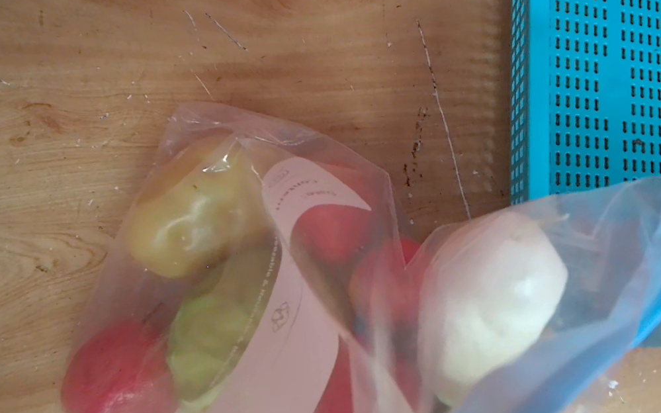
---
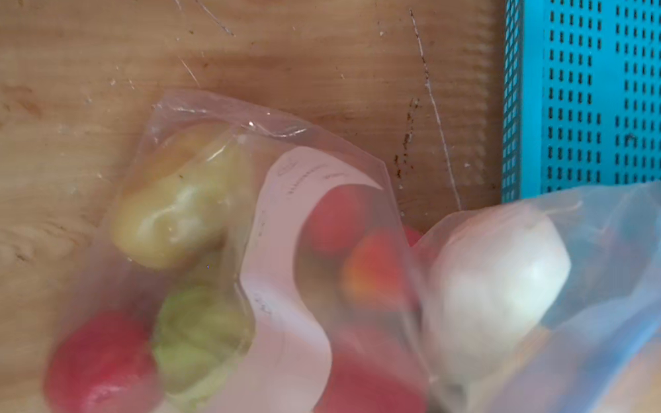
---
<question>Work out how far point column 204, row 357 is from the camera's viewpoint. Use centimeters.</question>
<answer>24.5 centimeters.</answer>
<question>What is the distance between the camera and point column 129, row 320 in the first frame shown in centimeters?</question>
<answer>29.1 centimeters.</answer>
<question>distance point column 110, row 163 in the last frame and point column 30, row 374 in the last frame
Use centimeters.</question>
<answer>12.5 centimeters.</answer>
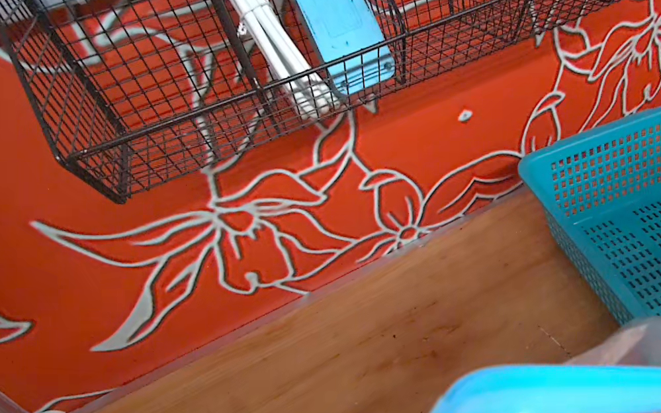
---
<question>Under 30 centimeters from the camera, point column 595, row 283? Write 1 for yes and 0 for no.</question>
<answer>0</answer>
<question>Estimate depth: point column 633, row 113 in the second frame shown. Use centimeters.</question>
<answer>33.4 centimeters.</answer>
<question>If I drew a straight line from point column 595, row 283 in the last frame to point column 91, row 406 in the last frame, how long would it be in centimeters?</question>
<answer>61.2 centimeters.</answer>
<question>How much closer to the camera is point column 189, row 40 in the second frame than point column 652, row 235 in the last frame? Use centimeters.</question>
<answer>15.4 centimeters.</answer>
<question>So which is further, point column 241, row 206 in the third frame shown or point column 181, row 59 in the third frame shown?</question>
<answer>Point column 241, row 206 in the third frame shown.</answer>
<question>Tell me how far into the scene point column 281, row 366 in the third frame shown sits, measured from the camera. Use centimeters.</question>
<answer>54.5 centimeters.</answer>
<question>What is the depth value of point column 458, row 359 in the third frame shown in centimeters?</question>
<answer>46.5 centimeters.</answer>
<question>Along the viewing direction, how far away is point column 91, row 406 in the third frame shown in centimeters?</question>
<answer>62.2 centimeters.</answer>
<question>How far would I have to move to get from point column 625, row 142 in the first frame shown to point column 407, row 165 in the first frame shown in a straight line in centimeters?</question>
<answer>19.2 centimeters.</answer>
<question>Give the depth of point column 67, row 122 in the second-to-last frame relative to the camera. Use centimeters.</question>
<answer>31.8 centimeters.</answer>
